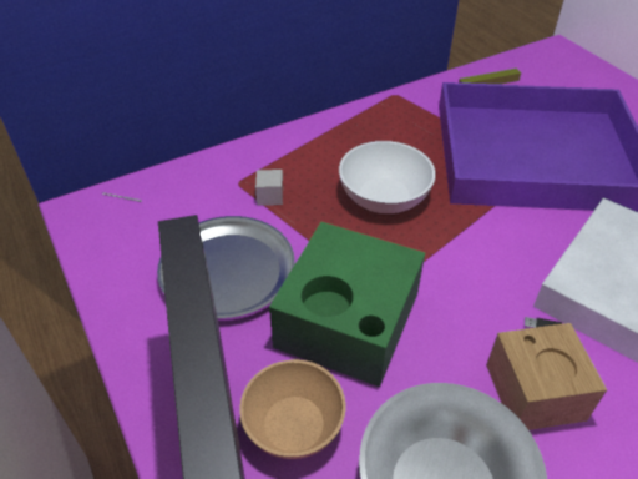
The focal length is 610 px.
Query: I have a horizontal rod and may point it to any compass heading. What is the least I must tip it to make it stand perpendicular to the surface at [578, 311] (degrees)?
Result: 1
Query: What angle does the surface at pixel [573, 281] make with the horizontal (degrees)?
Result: 0
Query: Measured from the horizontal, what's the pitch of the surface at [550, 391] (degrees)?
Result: 1
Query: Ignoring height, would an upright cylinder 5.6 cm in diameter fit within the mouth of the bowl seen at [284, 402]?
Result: yes
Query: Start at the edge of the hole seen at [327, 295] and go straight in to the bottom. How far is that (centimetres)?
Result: 2.6
